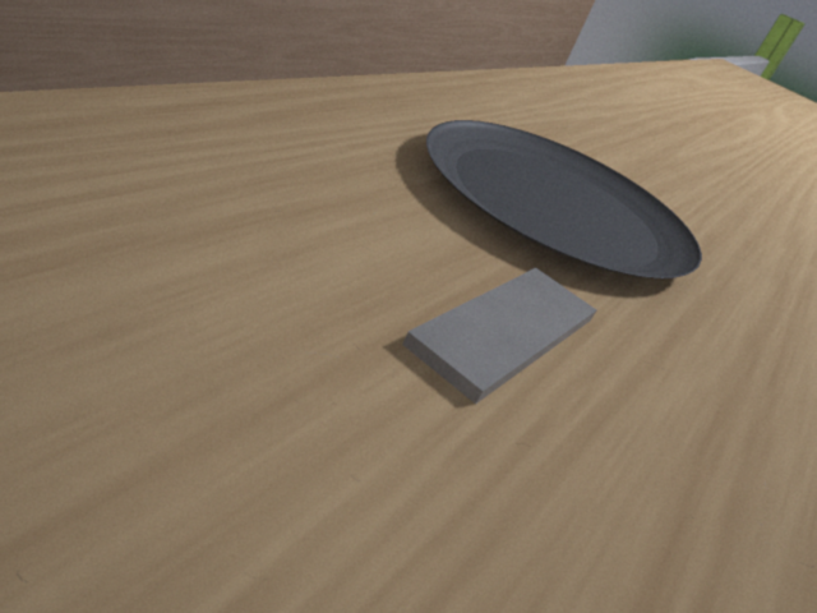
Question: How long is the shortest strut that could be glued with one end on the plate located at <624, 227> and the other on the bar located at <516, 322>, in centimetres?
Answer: 1.6

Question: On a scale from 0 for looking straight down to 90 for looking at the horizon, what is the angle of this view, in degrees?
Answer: 58

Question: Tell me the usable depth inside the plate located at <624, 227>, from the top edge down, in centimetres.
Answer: 0.9

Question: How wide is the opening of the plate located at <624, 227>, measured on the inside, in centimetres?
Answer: 16.1

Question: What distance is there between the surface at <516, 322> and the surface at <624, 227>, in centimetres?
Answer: 16.1

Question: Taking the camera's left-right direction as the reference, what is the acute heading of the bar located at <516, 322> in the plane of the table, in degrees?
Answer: 51

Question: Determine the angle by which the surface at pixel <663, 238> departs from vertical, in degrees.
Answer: 73

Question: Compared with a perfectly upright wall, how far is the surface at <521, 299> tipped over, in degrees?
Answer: 90

